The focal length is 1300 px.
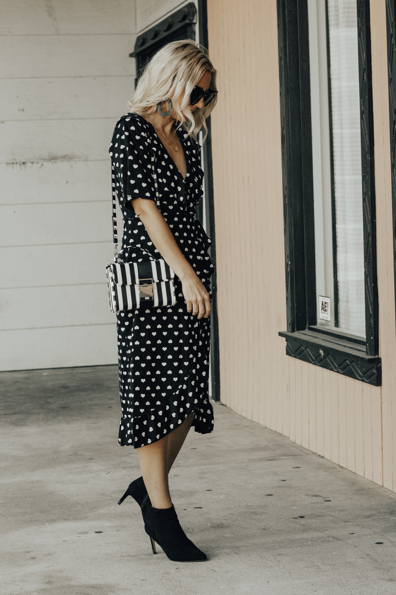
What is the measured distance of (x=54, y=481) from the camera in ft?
17.2

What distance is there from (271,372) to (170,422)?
8.87 ft

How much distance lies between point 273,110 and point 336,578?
3.06m

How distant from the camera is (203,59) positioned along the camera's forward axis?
3729mm

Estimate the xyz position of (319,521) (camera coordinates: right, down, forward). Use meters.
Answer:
(0.40, 0.74, 4.28)

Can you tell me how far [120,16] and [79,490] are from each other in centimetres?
572

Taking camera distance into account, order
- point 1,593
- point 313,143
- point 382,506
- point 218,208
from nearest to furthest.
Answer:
1. point 1,593
2. point 382,506
3. point 313,143
4. point 218,208

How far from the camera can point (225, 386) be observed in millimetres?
7520

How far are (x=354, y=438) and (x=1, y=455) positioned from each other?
174 cm

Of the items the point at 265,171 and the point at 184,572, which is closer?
the point at 184,572

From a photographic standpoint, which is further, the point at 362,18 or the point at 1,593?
the point at 362,18

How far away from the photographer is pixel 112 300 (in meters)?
3.63

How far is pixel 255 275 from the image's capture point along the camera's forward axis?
21.8 ft

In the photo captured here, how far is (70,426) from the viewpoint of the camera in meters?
6.85

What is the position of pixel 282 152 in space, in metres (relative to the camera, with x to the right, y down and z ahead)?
(0.39, -0.66, 5.95)

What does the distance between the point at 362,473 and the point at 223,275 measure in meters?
2.55

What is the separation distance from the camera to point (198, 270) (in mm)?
3881

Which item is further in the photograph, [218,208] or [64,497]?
[218,208]

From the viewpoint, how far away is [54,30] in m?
9.83

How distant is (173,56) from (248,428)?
3178 millimetres

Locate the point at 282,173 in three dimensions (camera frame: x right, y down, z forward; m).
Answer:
(0.39, -0.57, 5.96)

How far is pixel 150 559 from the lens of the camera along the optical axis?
384 cm

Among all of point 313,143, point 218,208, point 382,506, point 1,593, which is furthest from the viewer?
point 218,208
